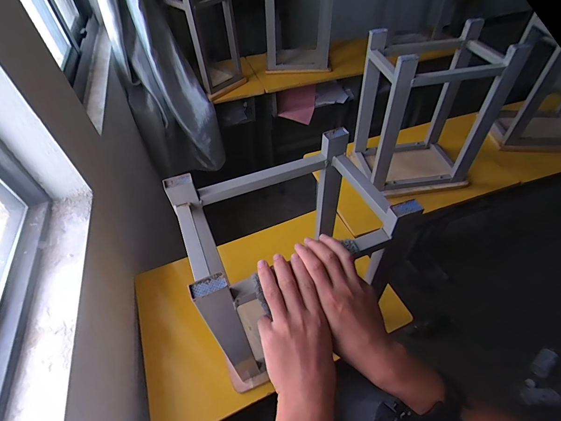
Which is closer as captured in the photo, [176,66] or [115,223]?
[115,223]

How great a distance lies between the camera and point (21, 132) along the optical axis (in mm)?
545

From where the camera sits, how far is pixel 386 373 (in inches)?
12.83

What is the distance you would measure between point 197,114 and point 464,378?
163.5cm

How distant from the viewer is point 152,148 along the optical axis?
4.482 feet

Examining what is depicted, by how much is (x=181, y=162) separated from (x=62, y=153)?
868 millimetres

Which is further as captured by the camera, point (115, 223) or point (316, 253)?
point (115, 223)

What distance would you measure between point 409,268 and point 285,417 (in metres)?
1.33

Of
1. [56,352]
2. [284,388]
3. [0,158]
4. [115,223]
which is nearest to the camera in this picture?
[284,388]

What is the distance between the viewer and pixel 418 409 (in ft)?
1.09

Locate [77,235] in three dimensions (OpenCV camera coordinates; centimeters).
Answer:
(-40.7, 4.9, 60.1)

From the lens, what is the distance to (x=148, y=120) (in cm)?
131.6

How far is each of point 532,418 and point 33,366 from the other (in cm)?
165.8

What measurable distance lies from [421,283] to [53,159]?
4.857ft

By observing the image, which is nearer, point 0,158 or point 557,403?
point 0,158

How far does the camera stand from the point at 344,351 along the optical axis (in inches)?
13.27

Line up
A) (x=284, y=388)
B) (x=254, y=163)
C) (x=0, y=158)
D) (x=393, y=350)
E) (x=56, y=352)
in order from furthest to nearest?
(x=254, y=163), (x=0, y=158), (x=56, y=352), (x=393, y=350), (x=284, y=388)

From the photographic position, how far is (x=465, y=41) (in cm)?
89.3

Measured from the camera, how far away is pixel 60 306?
1.660 ft

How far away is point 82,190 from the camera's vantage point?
2.202 ft

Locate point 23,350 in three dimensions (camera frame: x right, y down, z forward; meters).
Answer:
(-0.395, 0.215, 0.461)

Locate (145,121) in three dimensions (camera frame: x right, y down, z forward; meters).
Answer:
(-0.591, -0.391, 1.313)

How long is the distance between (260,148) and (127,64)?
0.85 m
